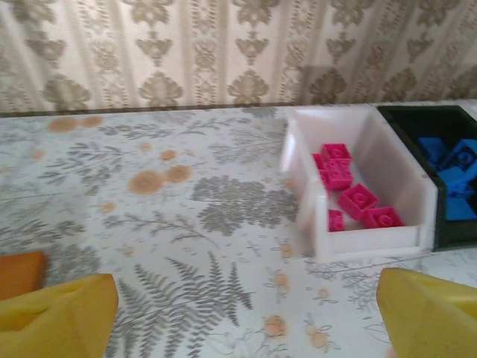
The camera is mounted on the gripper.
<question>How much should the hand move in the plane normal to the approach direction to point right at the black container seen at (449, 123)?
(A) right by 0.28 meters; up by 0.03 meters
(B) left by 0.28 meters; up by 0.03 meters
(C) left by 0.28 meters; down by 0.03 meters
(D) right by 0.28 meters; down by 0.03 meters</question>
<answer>(D)</answer>
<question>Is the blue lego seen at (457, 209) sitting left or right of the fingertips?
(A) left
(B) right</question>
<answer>(B)</answer>
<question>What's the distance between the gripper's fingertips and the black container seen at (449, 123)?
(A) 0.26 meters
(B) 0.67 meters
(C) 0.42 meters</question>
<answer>(C)</answer>
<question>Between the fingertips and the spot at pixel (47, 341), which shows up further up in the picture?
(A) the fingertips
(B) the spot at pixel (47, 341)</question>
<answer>(A)</answer>
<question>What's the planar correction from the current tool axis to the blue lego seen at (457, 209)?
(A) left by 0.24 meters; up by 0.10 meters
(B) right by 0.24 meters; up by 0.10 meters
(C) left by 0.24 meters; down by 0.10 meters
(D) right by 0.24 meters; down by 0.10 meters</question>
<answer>(D)</answer>
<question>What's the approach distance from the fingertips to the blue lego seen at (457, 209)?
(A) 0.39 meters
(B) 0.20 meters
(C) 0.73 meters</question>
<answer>(B)</answer>
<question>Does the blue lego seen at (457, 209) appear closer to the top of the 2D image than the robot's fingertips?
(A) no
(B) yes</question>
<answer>(B)</answer>
